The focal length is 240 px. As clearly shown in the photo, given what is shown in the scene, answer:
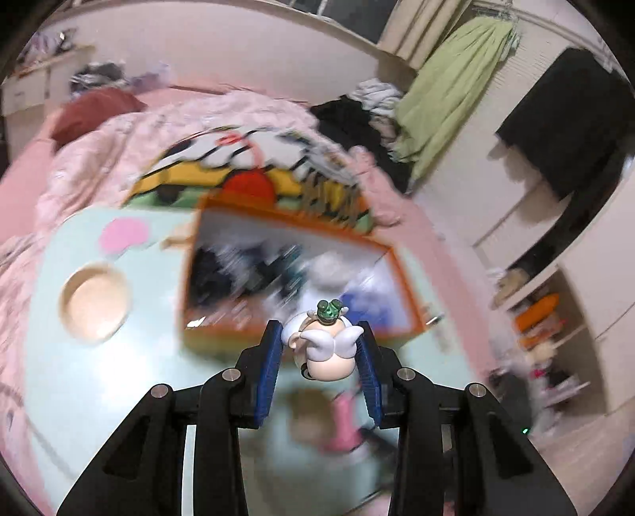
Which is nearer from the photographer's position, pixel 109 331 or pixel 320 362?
pixel 320 362

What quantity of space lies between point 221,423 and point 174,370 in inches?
6.30

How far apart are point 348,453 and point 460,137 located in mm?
1372

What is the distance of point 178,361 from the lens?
0.179 m

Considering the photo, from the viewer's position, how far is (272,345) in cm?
9.5

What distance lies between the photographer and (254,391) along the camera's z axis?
7.0 cm

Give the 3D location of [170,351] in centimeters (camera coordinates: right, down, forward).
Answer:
(-12.8, 7.5, 18.0)

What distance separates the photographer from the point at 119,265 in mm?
190

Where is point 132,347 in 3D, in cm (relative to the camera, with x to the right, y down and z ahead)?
(-15.9, 7.0, 16.1)

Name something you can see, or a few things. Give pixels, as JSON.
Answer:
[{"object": "orange cardboard box", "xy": [228, 336]}, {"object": "pale green desk", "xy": [119, 397]}]

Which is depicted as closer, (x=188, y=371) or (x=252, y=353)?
(x=252, y=353)

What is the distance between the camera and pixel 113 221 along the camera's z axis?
0.208m

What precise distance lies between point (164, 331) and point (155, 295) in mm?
38

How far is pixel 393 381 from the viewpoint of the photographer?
0.072 m

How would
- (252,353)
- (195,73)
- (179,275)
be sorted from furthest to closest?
(195,73), (179,275), (252,353)

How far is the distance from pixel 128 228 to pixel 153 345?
0.139m

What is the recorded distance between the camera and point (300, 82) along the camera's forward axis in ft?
3.462

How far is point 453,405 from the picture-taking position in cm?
6.0
